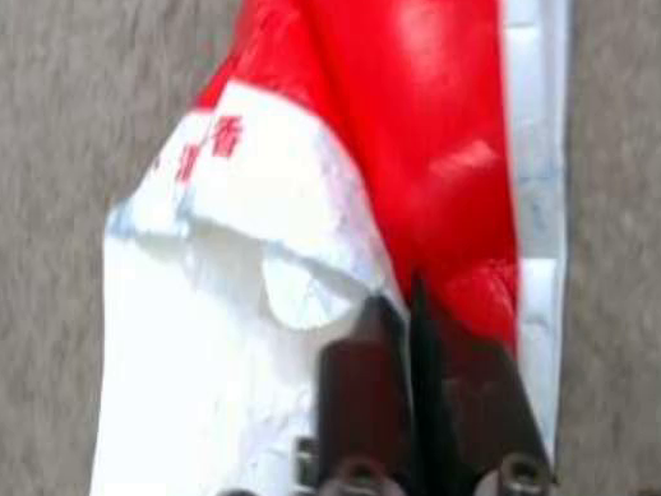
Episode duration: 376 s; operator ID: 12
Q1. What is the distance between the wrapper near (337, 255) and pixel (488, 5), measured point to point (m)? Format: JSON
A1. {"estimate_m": 0.044}

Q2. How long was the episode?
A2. The episode lasted 376 s.

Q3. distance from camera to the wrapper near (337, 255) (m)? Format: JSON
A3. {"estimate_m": 0.121}

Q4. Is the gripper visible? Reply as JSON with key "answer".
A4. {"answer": "yes"}

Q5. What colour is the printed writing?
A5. Red

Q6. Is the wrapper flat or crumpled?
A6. Crumpled and folded

